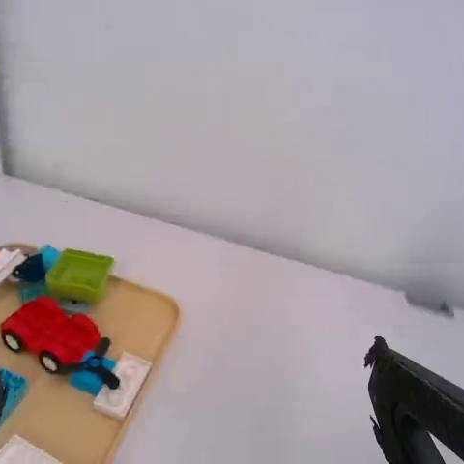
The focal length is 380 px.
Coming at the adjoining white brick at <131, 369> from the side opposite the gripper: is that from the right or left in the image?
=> left
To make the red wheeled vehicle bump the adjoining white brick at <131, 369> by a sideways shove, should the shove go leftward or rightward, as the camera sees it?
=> rightward
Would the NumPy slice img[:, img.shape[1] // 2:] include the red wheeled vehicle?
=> no
